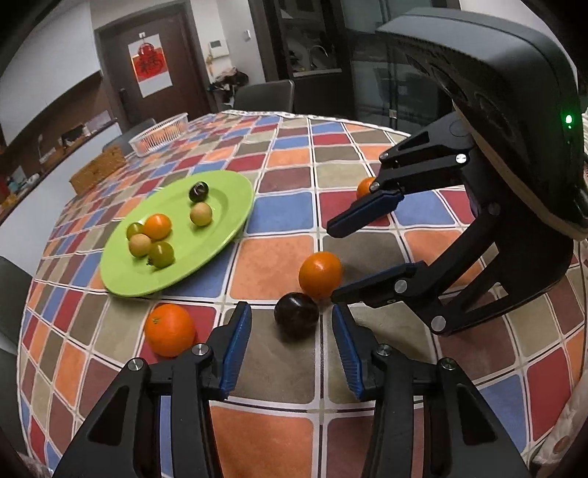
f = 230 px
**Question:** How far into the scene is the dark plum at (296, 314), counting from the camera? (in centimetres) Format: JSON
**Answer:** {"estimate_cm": 13.6}

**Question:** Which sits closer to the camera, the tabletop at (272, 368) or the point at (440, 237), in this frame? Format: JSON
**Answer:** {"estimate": "tabletop at (272, 368)"}

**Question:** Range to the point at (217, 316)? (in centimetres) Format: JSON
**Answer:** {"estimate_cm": 16.6}

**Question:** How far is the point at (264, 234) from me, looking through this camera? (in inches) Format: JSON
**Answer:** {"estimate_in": 8.8}

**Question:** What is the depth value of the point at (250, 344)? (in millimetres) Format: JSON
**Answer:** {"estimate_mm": 146}

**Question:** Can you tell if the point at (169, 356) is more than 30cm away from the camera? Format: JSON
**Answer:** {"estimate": false}

